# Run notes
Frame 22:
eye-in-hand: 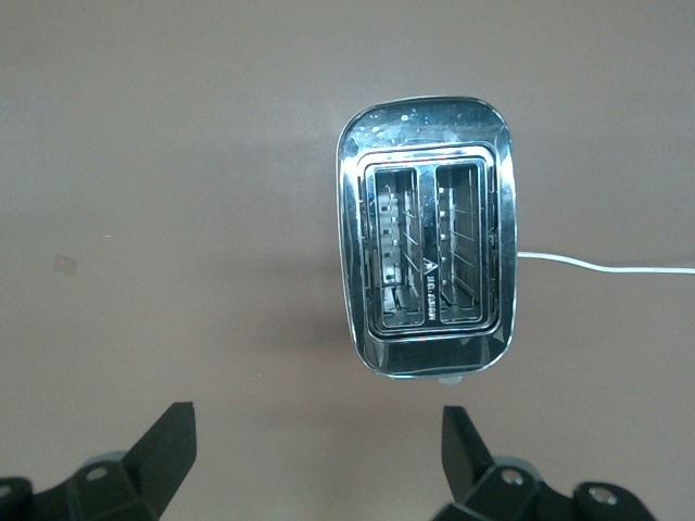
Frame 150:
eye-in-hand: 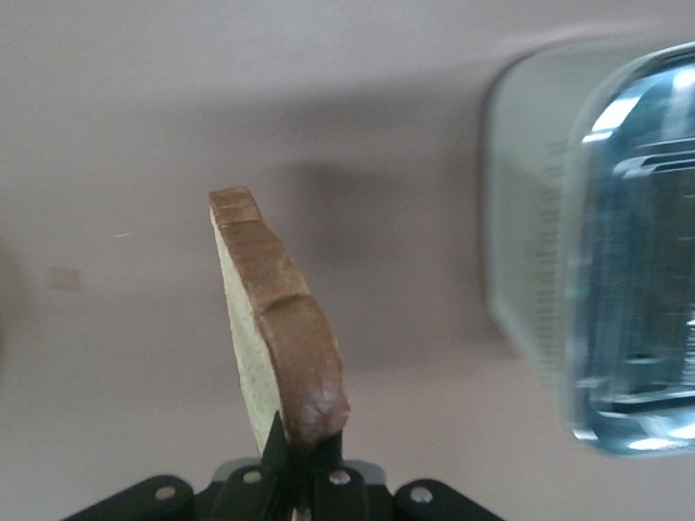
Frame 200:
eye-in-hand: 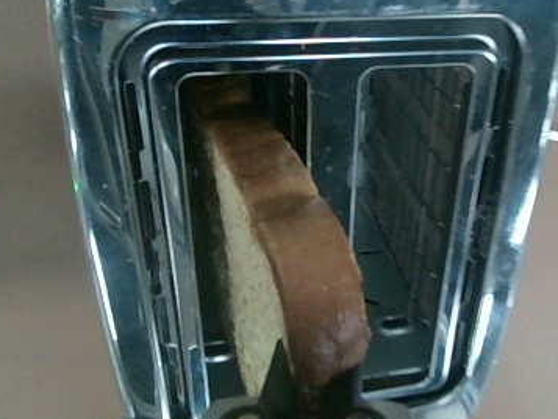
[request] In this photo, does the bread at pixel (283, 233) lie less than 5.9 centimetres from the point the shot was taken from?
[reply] No.
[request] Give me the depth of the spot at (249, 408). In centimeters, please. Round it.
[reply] Maybe 13 centimetres.
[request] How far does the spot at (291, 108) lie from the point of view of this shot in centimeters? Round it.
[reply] 19 centimetres from the camera.
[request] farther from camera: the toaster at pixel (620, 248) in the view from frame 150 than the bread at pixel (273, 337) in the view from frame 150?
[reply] Yes.
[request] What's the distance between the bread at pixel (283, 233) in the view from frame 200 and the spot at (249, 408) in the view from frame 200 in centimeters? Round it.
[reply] I'd say 4 centimetres.
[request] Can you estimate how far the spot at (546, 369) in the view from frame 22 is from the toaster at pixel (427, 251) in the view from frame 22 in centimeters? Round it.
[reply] Best guess: 33 centimetres.
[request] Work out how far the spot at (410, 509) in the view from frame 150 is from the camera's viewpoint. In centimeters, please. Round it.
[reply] Roughly 11 centimetres from the viewpoint.
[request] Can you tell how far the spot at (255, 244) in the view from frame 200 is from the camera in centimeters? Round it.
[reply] Close to 15 centimetres.
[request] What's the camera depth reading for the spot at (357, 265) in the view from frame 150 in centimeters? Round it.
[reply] 46 centimetres.
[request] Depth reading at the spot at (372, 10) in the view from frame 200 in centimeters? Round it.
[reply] It's roughly 16 centimetres from the lens.
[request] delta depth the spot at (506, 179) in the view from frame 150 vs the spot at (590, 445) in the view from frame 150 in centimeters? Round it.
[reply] The gap is 6 centimetres.
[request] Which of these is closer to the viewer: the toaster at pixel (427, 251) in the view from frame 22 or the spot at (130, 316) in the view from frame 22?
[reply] The toaster at pixel (427, 251) in the view from frame 22 is closer.
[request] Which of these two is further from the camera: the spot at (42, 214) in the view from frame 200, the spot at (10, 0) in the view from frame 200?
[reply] The spot at (42, 214) in the view from frame 200.
